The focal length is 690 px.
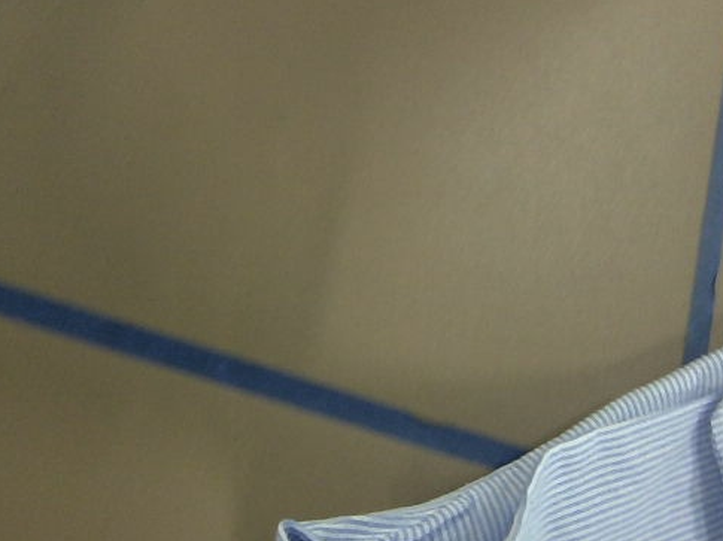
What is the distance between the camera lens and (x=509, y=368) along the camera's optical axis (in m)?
0.24

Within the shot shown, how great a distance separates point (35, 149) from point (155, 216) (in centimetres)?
4.4

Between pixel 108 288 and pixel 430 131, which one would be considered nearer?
pixel 108 288

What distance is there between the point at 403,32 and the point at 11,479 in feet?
0.65

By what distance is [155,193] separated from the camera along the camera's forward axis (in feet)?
0.74

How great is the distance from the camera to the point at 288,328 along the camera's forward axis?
0.738 ft

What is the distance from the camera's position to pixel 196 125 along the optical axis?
23.4 centimetres

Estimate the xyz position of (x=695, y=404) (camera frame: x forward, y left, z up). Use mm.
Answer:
(238, -112, -45)

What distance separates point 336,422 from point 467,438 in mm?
44

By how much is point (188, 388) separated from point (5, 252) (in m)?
0.07

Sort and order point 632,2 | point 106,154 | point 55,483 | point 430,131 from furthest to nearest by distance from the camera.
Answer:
point 632,2 → point 430,131 → point 106,154 → point 55,483

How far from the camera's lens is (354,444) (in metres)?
0.22

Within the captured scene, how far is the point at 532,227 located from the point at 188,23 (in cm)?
14.0

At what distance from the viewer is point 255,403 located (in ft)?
0.71

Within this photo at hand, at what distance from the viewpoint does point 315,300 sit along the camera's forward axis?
22.9cm

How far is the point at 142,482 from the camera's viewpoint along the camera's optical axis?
0.20 m

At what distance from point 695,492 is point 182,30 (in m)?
0.23

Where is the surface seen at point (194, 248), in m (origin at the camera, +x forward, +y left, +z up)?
(0.225, 0.055, 0.007)

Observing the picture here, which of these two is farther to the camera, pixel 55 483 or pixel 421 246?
pixel 421 246

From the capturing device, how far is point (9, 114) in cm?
22.2

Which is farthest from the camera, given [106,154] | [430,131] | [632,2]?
[632,2]

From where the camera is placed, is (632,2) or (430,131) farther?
(632,2)

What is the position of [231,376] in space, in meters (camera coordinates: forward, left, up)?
(0.218, 0.041, -0.034)
